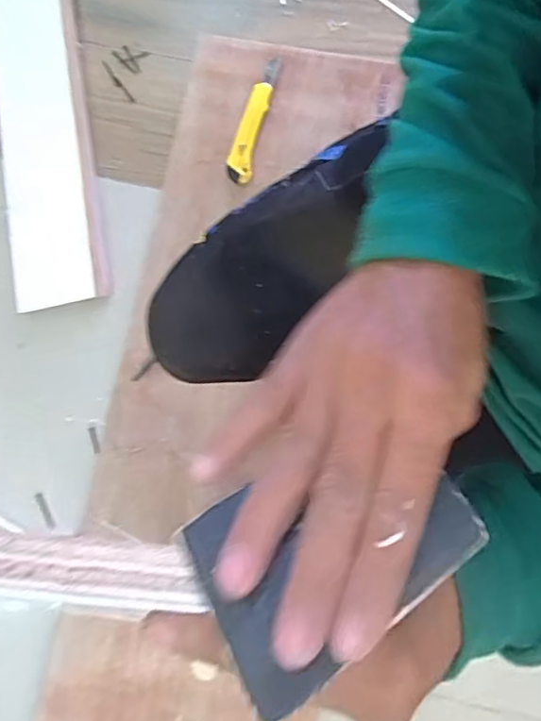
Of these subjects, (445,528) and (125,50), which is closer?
(445,528)

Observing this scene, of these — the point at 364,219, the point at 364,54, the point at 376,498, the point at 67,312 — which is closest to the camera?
the point at 376,498

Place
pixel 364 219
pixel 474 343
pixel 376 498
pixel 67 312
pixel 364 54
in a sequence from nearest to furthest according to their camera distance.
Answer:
pixel 376 498 → pixel 474 343 → pixel 364 219 → pixel 364 54 → pixel 67 312

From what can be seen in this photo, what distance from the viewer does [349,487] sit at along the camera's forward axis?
22.3 centimetres

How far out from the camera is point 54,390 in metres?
0.839

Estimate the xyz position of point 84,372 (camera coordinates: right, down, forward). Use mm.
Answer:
(-245, -2, 836)

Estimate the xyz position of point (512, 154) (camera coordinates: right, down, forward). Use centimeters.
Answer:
(14.1, -11.8, 29.1)

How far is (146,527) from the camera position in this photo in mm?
808

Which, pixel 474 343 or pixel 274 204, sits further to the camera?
pixel 274 204

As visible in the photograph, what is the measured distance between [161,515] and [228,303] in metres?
0.382

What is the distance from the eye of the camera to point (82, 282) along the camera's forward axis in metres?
0.812

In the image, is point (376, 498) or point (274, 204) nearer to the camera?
point (376, 498)

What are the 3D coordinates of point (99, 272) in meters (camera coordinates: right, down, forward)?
(-0.230, -0.134, 0.804)

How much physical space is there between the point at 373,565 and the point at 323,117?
645 millimetres

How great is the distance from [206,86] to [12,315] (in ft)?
1.335

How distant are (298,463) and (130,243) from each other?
640mm

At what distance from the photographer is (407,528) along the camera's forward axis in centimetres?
21.7

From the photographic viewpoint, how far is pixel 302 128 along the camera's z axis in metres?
0.725

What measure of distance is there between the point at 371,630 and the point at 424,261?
0.142 m

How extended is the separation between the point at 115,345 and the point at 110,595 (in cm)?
61.6

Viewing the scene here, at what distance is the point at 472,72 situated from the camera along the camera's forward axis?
0.859 feet

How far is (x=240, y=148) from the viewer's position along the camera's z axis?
2.395ft

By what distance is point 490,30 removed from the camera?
0.261 metres
